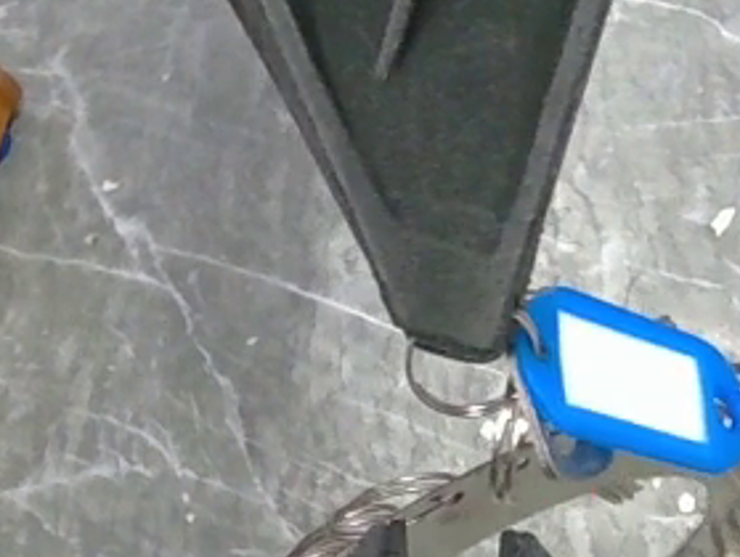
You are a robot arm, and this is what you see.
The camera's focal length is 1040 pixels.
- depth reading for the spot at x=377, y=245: 13 cm
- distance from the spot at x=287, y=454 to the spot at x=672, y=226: 21 cm
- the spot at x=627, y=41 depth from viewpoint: 56 cm
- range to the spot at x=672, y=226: 50 cm
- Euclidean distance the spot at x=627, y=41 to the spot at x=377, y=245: 47 cm
